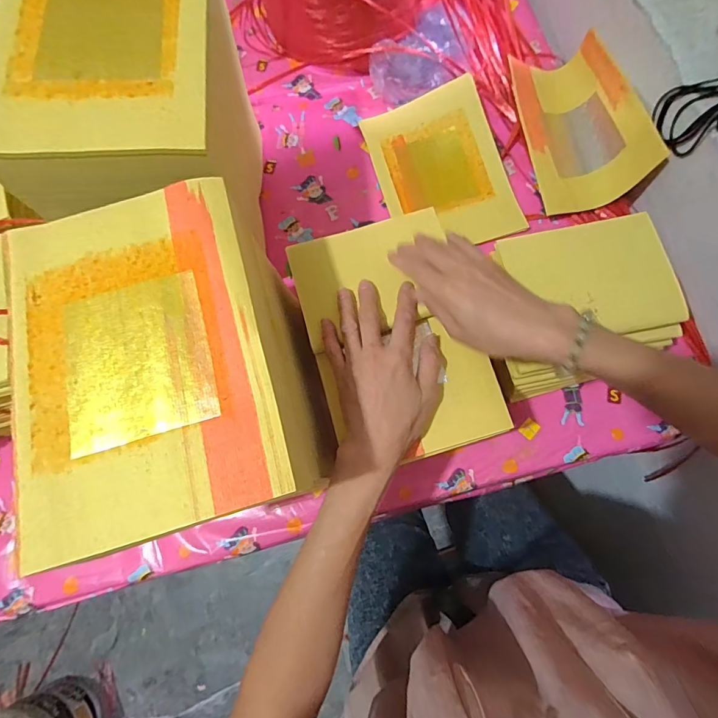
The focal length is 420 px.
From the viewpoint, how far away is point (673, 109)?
44.4 cm

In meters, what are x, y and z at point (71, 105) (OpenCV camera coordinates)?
(-0.211, -0.187, 0.317)

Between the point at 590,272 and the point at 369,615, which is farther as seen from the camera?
the point at 369,615

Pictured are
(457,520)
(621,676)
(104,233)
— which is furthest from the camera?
(457,520)

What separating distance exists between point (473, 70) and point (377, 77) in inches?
5.17

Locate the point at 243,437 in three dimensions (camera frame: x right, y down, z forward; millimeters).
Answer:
(-70, 47, 263)

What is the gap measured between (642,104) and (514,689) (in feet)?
1.996

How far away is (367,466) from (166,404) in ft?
0.526

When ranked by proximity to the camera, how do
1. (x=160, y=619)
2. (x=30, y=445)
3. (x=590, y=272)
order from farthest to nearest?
(x=160, y=619) → (x=590, y=272) → (x=30, y=445)

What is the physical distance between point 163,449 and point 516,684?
0.273 metres

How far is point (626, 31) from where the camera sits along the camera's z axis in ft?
1.616

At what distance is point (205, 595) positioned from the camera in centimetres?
115.9

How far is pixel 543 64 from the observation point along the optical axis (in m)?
0.611

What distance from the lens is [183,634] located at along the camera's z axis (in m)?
1.147

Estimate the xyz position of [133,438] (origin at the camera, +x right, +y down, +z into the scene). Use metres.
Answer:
(-0.138, 0.048, 0.267)

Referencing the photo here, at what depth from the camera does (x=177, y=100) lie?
320mm

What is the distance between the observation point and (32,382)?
0.921ft

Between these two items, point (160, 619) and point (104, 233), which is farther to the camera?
point (160, 619)

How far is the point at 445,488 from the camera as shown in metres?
0.473

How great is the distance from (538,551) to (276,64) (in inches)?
31.73

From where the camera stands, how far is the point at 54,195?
0.336 meters

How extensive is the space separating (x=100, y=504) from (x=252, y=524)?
0.243m

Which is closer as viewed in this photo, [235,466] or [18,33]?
[235,466]
